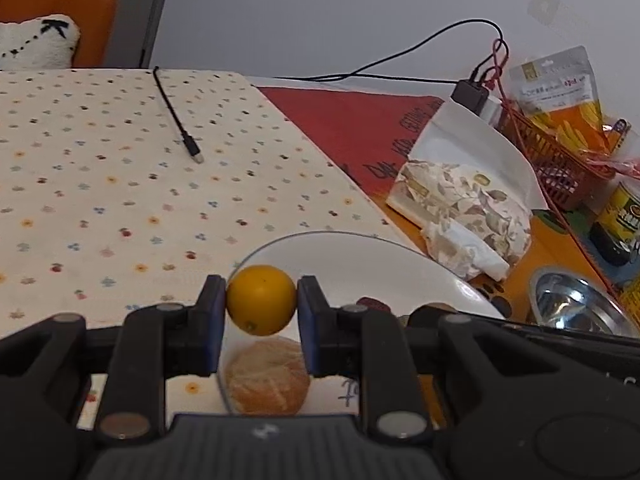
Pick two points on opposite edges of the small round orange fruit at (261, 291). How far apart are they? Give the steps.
True size ≈ 2.3 cm
Opposite edges: (261, 265), (261, 336)
Size in pixels = 336 - 265 = 71 px
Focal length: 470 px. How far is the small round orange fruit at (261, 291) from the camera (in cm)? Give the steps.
Distance = focal length * true size / size in pixels = 470 * 2.3 / 71 = 15.2 cm
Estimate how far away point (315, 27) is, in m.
1.147
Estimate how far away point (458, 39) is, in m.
0.851
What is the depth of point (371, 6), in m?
1.006
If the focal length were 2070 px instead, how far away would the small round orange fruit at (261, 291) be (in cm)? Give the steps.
Distance = focal length * true size / size in pixels = 2070 * 2.3 / 71 = 67.1 cm
